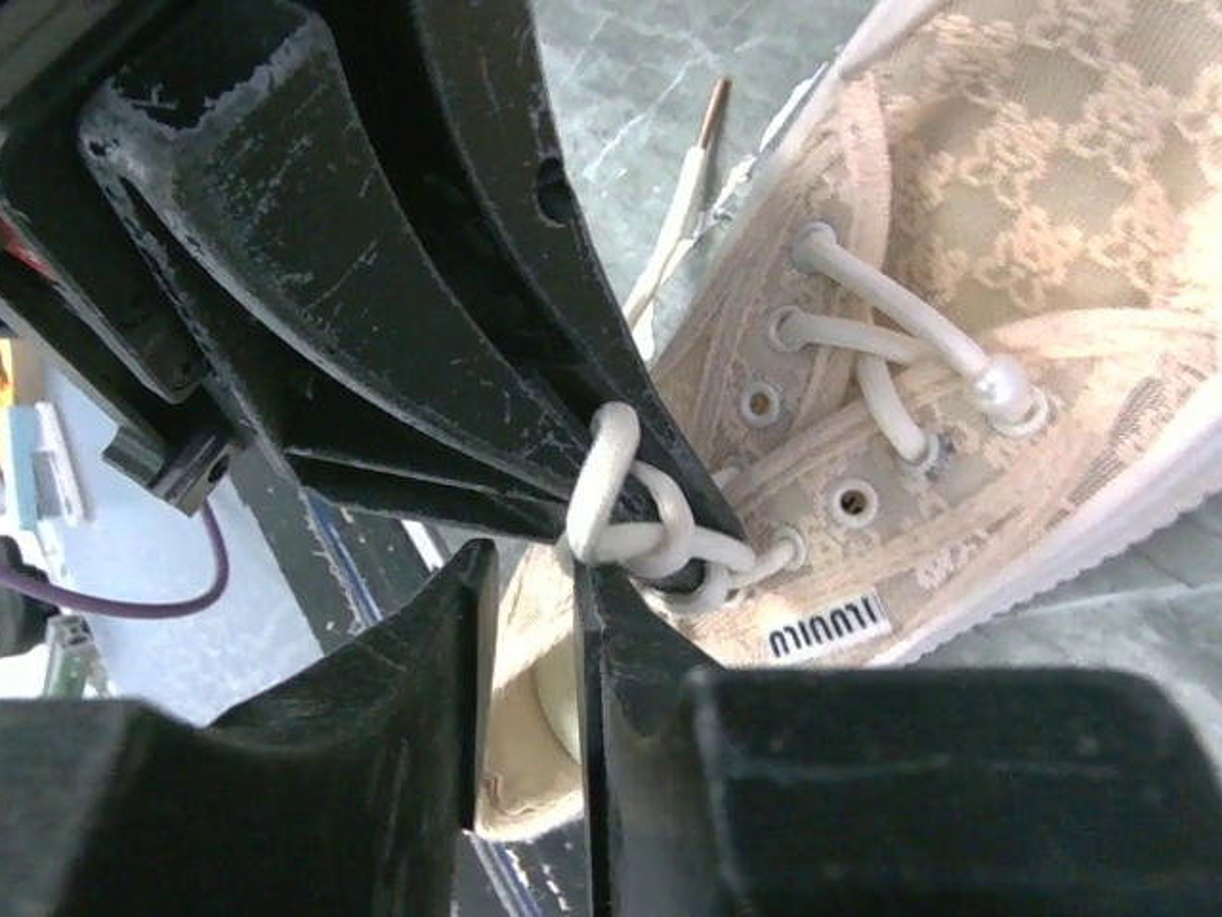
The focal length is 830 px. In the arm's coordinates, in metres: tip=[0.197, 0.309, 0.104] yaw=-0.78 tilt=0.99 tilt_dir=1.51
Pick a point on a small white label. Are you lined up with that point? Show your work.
Small white label: pixel (848, 621)
Where the gripper would land if lowered straight down: (537, 558)
Offset right in the picture ≈ 0.042 m
Offset up in the picture ≈ -0.011 m
Picture right, in the arm's axes = (cos(yaw), sin(yaw)) = (cos(-0.78), sin(-0.78)) = (0.711, -0.703)
Picture up, in the arm's axes = (-sin(yaw), cos(yaw)) = (0.703, 0.711)
Move = offset right * picture right + offset up * picture up = 0.042 * (0.711, -0.703) + (-0.011) * (0.703, 0.711) = (0.022, -0.037) m
Goal = tip + move = (0.197, 0.309) + (0.022, -0.037) = (0.219, 0.272) m
Distance to move = sqrt(0.022^2 + (-0.037)^2) = 0.043 m
Lined up (within 0.02 m)? 0.043 >= 0.02, so no
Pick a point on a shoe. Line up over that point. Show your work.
Shoe: pixel (1085, 314)
Where the gripper would land if lowered straight down: (537, 558)
Offset right in the picture ≈ 0.072 m
Offset up in the picture ≈ 0.043 m
Picture right, in the arm's axes = (cos(yaw), sin(yaw)) = (cos(-0.78), sin(-0.78)) = (0.711, -0.703)
Picture up, in the arm's axes = (-sin(yaw), cos(yaw)) = (0.703, 0.711)
Move = offset right * picture right + offset up * picture up = 0.072 * (0.711, -0.703) + 0.043 * (0.703, 0.711) = (0.081, -0.020) m
Goal = tip + move = (0.197, 0.309) + (0.081, -0.020) = (0.278, 0.289) m
Distance to move = sqrt(0.081^2 + (-0.020)^2) = 0.083 m
Lined up already (within 0.02 m)? 0.083 >= 0.02, so no
